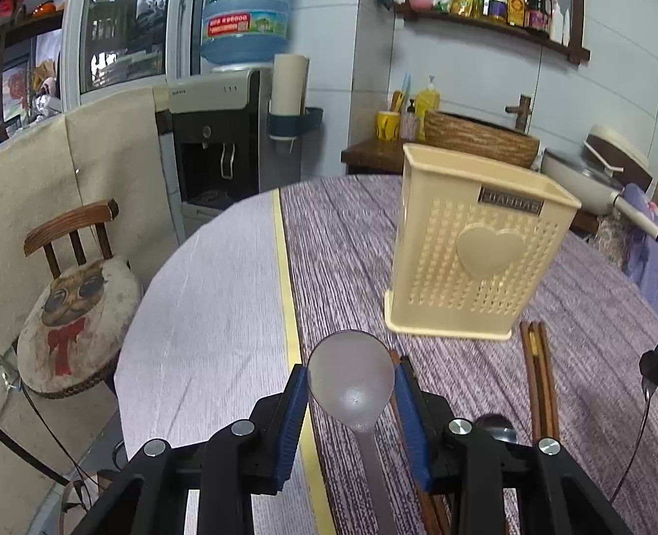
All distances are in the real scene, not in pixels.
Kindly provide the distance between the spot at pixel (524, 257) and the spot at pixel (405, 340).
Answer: 0.126 meters
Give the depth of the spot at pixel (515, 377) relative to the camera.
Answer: 0.220 meters
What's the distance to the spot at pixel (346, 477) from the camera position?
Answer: 0.158 meters
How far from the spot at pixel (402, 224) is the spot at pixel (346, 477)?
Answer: 0.187 meters
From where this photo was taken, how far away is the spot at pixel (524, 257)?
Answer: 0.202 meters
